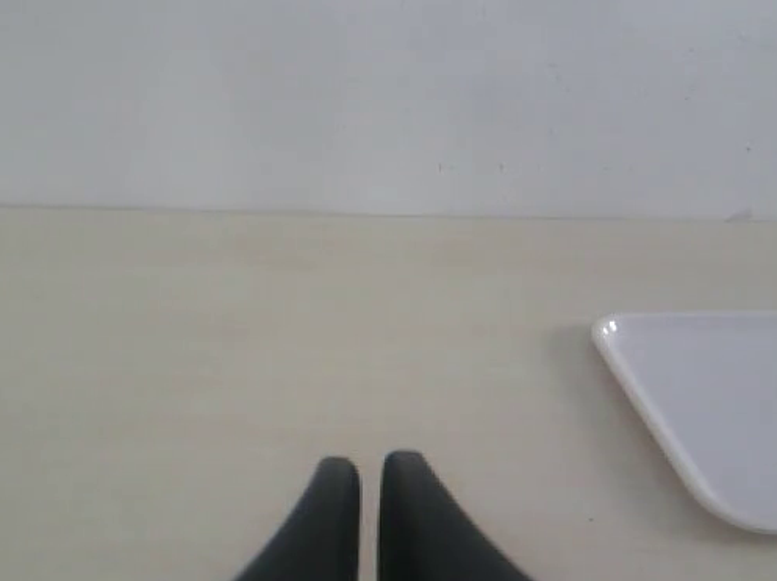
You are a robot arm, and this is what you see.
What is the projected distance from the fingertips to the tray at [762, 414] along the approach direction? About 30 centimetres along the axis.
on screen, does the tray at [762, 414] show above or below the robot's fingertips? The tray at [762, 414] appears above the robot's fingertips in the picture.
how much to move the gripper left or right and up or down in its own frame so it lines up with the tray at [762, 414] Move the gripper 22 centimetres right and 12 centimetres down.
